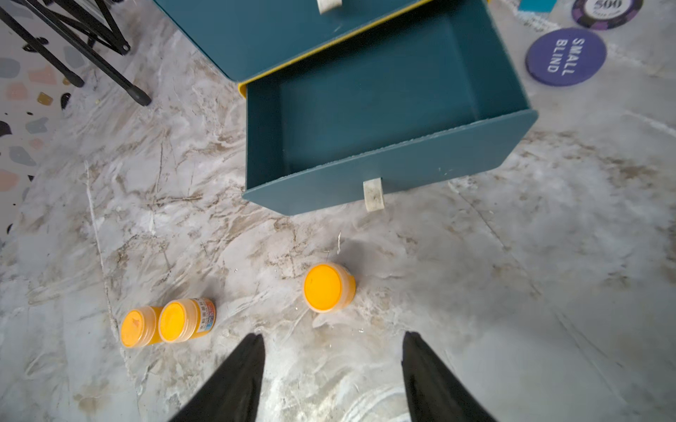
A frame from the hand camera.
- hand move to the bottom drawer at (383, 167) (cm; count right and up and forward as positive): [3.3, 4.0, 9.3]
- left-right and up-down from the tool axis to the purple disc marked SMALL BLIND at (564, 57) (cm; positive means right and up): [17.8, 10.5]
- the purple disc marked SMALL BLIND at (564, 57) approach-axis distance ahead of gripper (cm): 15.2
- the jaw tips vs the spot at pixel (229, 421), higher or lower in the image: higher
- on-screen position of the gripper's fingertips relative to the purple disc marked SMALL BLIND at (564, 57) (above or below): below
